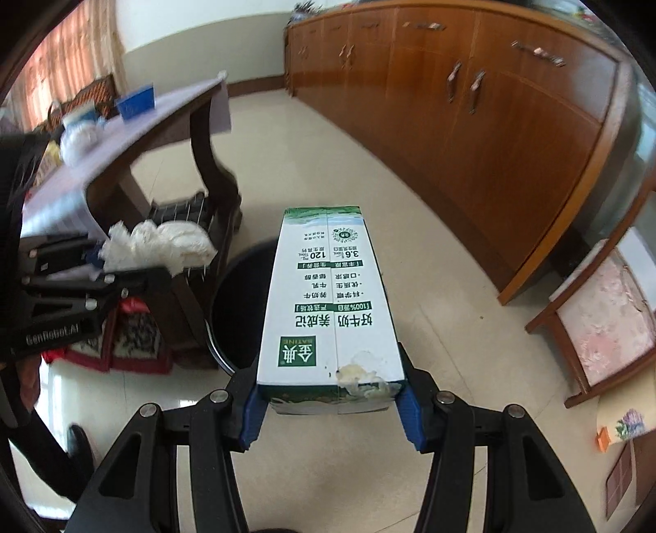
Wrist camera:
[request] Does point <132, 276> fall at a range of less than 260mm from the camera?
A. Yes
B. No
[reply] A
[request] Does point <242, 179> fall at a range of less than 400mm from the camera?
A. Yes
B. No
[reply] B
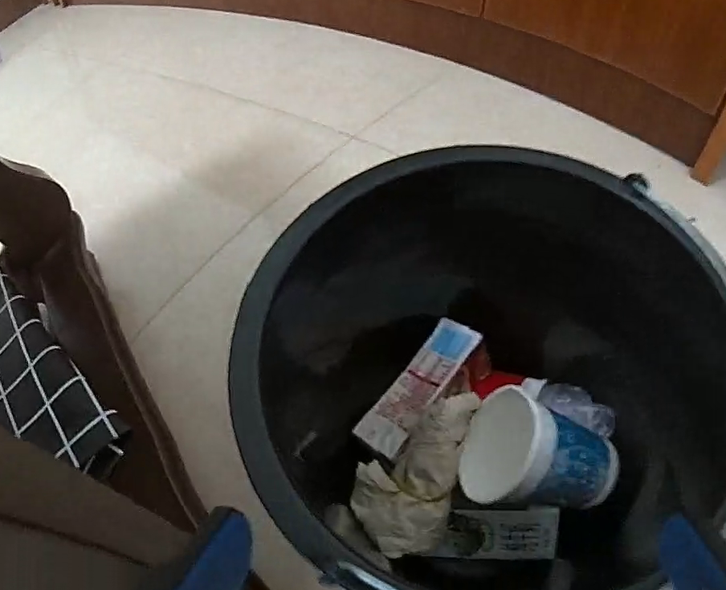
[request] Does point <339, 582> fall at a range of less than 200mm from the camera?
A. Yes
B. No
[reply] A
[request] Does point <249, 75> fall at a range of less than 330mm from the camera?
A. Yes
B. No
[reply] B
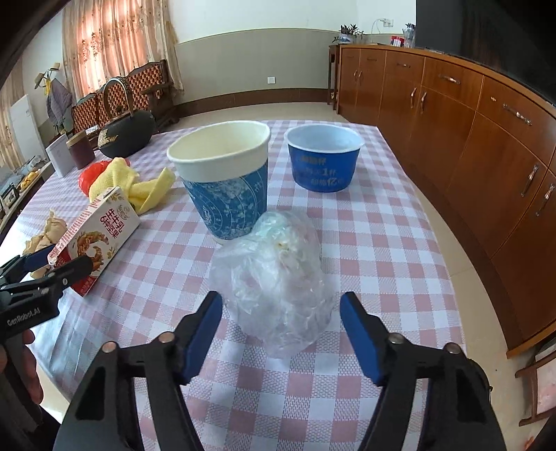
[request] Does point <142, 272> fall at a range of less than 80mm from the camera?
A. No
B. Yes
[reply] A
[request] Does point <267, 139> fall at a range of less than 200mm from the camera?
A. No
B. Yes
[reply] B
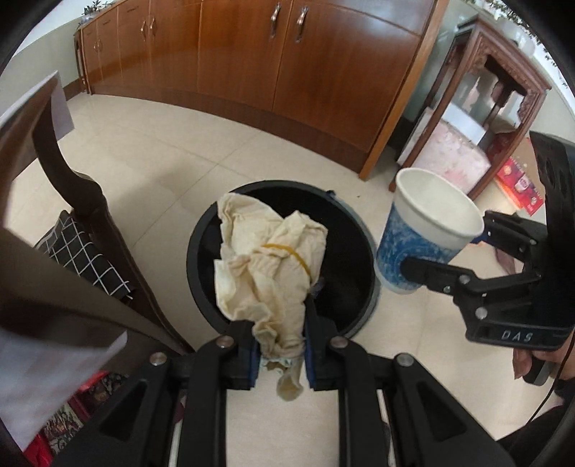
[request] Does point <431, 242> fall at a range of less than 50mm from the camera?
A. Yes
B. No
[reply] B
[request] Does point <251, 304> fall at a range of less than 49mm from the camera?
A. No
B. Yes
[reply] A
